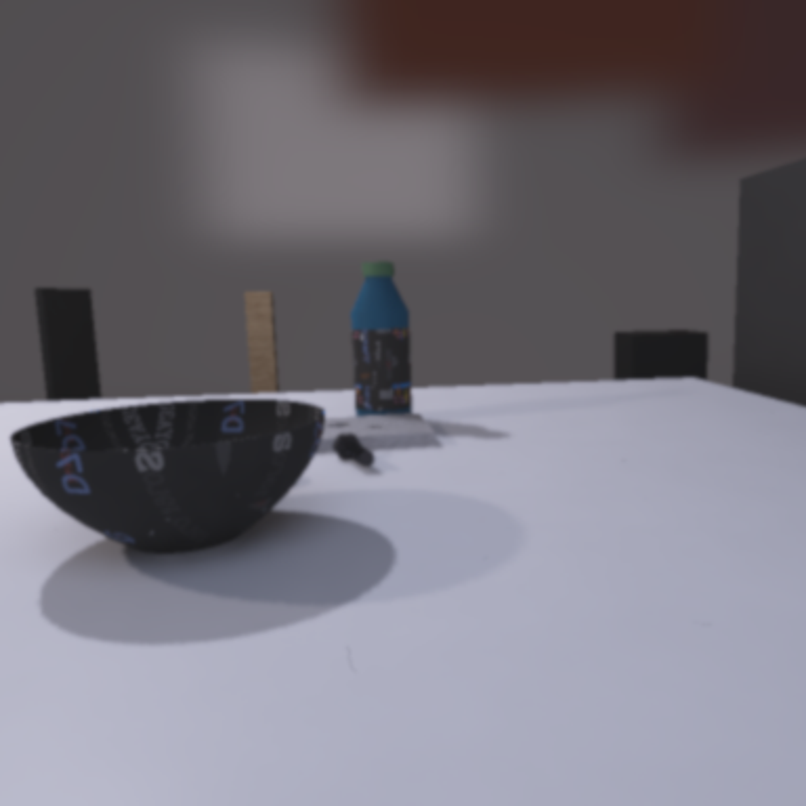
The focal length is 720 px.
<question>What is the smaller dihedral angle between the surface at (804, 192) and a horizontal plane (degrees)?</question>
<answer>90 degrees</answer>
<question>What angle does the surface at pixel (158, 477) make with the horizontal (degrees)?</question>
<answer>71 degrees</answer>
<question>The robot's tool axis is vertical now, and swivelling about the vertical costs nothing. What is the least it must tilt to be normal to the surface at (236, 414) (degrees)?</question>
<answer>76 degrees</answer>
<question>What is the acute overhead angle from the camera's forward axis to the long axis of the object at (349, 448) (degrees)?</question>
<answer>21 degrees</answer>
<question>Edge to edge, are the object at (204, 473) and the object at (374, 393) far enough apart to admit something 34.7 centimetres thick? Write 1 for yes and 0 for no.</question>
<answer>0</answer>
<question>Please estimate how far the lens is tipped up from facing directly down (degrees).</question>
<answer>81 degrees</answer>
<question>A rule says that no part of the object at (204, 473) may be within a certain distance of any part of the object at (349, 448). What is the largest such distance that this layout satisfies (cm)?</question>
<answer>8.1 centimetres</answer>
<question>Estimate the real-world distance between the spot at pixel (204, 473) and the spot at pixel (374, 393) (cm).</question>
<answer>36.7 centimetres</answer>
